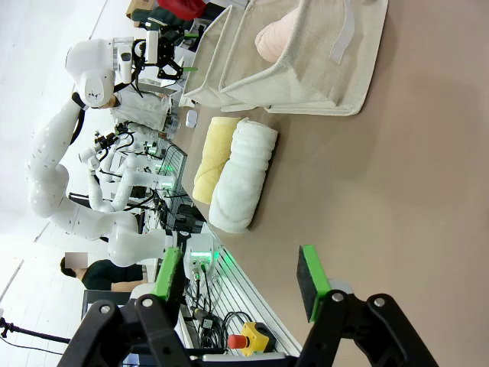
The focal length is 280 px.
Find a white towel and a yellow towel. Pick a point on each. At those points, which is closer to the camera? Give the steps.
White towel: pixel (244, 172), depth ≈ 48.9 cm
Yellow towel: pixel (210, 157), depth ≈ 65.4 cm
Compare the depths: 48.9 < 65.4
Closer: white towel
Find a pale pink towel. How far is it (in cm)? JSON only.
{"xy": [278, 34], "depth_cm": 41.8}
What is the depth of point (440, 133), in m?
0.227
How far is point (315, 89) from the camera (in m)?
0.309
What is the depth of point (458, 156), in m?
0.205
